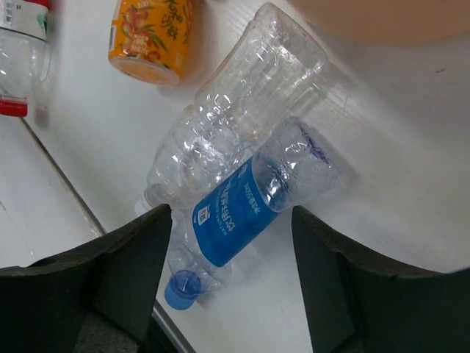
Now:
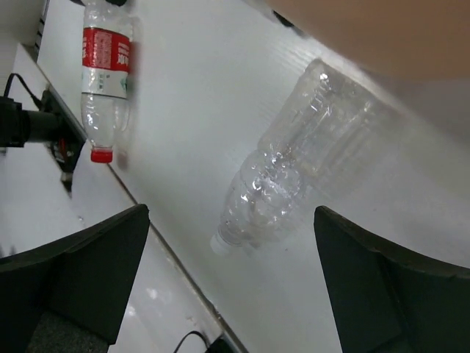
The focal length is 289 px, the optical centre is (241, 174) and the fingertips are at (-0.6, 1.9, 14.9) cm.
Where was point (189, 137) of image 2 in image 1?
[118, 90]
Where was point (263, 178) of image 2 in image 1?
[197, 137]
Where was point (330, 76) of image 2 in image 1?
[280, 21]
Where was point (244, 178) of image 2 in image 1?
[176, 134]
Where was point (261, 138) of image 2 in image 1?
[198, 89]
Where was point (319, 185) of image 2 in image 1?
[257, 149]
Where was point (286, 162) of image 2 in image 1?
[224, 118]
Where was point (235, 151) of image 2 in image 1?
[168, 103]
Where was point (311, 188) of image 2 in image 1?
[250, 152]
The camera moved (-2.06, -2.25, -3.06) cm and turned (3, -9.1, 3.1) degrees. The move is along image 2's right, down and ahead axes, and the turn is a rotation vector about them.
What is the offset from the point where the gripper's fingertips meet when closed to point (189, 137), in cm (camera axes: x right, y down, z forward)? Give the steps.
In image 1: (118, 90)
Lens distortion: small
With the camera's turn undone = (118, 90) rotated by (-3, 9.1, -3.1) degrees = (167, 115)
Shift in x = 167 - 189 = -22 px
Pixels from centre = 167 - 241 = -74 px
Depth = (focal length × move right - pixels from centre × move ahead) / shift = (289 × (-2.06) - (-74) × (-3.06)) / (-22) = (-595.34 - 226.44) / (-22) = -821.78 / (-22) = 37.4 cm
Right of the camera = (x - centre x) × depth / focal length = (189 - 241) × 37.4 / 289 = -6.7 cm
Down from the camera = (y - centre y) × depth / focal length = (137 - 174) × 37.4 / 289 = -4.8 cm
Offset = (right, down, depth) - fingertips = (-6.7, -4.8, 37.4) - (-0.6, 1.9, 14.9) = (-6.1, -6.7, 22.5) cm
Between the fingers? no
